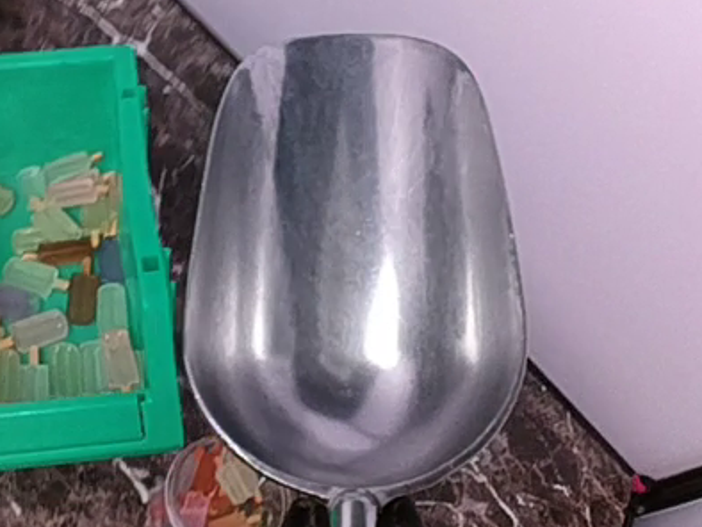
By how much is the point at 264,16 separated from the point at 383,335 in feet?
1.962

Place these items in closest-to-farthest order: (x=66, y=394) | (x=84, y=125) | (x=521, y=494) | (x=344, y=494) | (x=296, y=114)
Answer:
(x=344, y=494)
(x=296, y=114)
(x=66, y=394)
(x=84, y=125)
(x=521, y=494)

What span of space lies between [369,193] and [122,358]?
0.648 feet

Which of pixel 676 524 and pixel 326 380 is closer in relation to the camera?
pixel 326 380

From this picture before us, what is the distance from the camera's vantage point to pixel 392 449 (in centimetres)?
9.1

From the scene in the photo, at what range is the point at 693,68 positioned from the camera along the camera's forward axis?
0.436 meters

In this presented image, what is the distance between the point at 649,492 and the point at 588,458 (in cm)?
14.2

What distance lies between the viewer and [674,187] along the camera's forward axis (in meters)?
0.502

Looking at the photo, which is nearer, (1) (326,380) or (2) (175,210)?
(1) (326,380)

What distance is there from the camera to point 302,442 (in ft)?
0.302

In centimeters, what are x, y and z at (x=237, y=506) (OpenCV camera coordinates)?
(-7.4, 16.1, 37.7)

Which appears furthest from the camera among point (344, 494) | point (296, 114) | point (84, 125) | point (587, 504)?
point (587, 504)

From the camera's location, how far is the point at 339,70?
10.8 cm

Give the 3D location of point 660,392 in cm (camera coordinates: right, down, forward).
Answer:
(35.2, 15.3, 62.9)

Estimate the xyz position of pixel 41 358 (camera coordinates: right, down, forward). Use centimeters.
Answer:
(-14.0, 4.5, 25.1)

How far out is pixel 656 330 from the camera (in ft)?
1.930

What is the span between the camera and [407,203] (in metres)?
0.102

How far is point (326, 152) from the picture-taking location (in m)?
0.104

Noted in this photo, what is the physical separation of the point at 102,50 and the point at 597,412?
25.88 inches

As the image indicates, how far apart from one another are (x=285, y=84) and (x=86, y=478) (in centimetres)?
35.4

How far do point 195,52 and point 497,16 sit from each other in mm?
315

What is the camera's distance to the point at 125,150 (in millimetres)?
239
